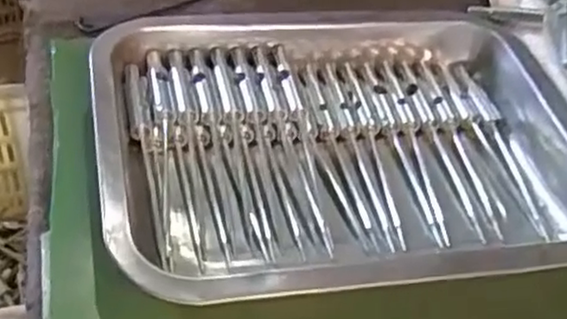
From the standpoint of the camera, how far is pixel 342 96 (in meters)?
0.419

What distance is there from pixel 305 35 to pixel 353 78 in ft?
0.162

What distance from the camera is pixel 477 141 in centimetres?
42.5

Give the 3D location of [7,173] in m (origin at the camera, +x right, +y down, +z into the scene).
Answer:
(-0.369, 0.018, 0.892)

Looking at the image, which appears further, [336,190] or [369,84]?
[369,84]

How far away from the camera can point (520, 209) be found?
0.391 m

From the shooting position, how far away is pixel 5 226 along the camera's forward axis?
0.926m

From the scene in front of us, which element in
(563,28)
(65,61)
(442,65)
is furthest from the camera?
(563,28)

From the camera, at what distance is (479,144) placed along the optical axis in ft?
1.393

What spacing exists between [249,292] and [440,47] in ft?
0.794

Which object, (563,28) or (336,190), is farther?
(563,28)

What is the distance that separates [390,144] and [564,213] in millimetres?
101

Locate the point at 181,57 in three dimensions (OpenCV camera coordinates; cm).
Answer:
(-6.0, -5.9, 40.1)

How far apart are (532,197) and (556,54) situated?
12.7 cm

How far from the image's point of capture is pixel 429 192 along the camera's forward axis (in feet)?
1.308

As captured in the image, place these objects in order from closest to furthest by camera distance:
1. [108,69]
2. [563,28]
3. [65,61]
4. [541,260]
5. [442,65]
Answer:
[541,260] < [108,69] < [65,61] < [442,65] < [563,28]

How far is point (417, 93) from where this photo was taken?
42.6 centimetres

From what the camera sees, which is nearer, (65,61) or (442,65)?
(65,61)

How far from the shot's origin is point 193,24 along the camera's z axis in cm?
40.2

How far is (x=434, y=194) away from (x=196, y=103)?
0.142 meters

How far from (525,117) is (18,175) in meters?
0.688

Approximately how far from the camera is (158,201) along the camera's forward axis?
35.1 centimetres

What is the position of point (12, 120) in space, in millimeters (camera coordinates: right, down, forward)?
(-332, -48, 823)
